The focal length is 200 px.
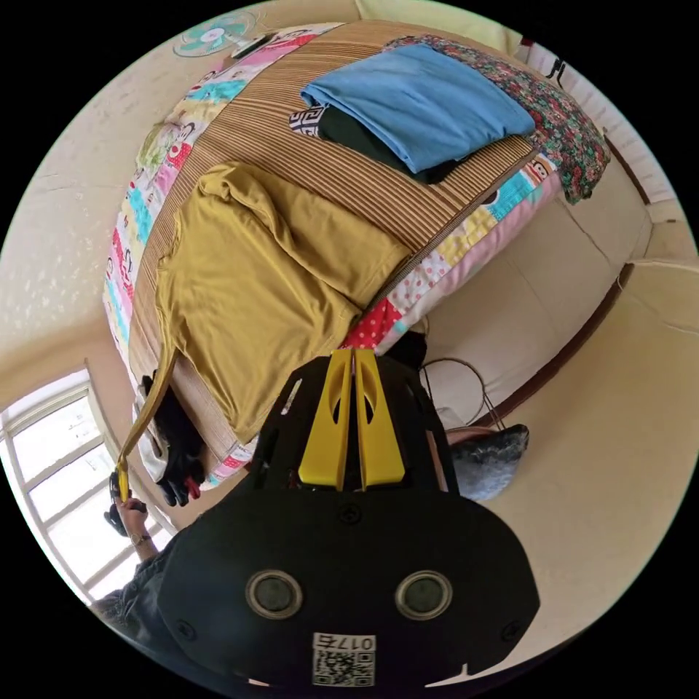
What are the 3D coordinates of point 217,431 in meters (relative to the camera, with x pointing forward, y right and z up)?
(0.562, -0.425, -0.244)

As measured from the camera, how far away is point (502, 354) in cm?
86.2

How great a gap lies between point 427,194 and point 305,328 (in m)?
0.307

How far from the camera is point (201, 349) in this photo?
470 mm

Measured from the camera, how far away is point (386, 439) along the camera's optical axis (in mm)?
70

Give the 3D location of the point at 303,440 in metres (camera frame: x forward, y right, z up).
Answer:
(0.069, -0.016, -0.030)

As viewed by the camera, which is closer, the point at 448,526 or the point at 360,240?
the point at 448,526

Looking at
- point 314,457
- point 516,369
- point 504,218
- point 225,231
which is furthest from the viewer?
point 516,369

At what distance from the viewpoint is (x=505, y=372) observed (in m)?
0.878

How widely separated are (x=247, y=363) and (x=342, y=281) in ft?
0.919

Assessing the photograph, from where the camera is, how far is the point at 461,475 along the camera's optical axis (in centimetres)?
46.7

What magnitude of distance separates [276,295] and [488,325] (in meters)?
0.956

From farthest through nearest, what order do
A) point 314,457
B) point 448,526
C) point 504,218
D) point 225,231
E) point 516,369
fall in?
1. point 516,369
2. point 225,231
3. point 504,218
4. point 314,457
5. point 448,526

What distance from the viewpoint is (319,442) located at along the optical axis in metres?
0.069

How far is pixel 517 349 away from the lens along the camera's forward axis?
2.719 feet

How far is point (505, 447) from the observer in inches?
16.62

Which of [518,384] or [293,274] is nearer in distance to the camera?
[293,274]

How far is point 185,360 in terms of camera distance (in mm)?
537

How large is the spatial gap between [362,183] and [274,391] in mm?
436

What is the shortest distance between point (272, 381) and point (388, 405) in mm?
377

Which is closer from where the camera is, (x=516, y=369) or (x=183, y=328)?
(x=183, y=328)

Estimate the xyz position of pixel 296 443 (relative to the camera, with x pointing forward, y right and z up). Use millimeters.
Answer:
(68, -18, -31)

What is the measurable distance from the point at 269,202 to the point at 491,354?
1086 mm
